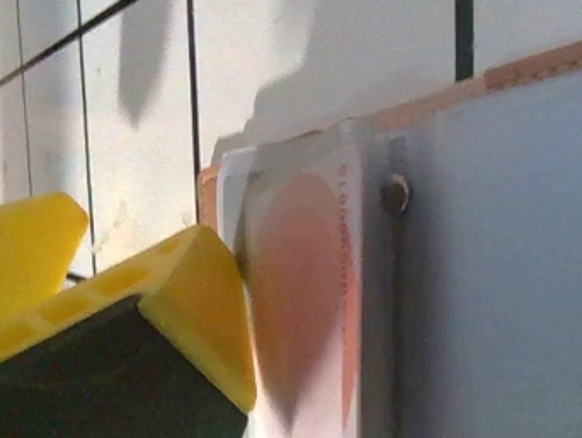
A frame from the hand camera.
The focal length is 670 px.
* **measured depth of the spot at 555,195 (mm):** 85
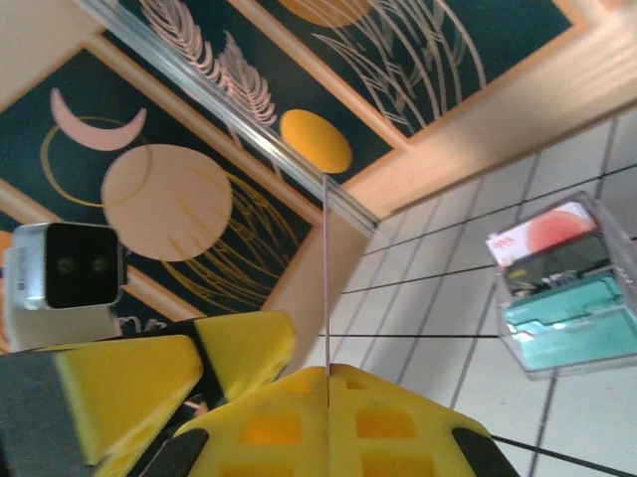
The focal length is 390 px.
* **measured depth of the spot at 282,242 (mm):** 892
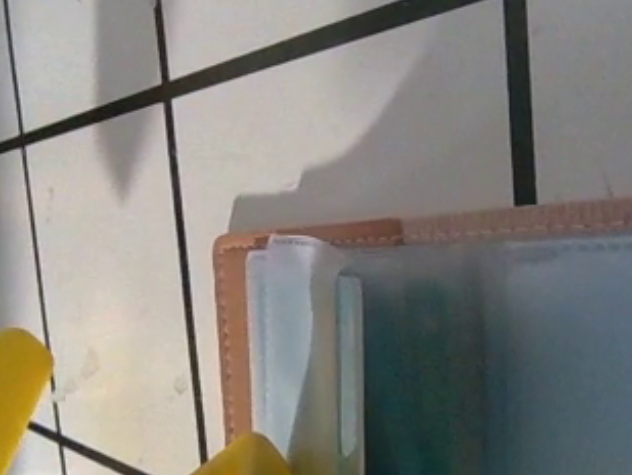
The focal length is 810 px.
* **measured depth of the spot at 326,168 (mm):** 147
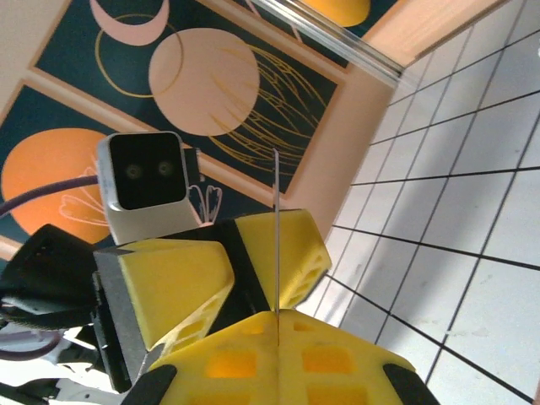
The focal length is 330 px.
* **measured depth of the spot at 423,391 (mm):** 54
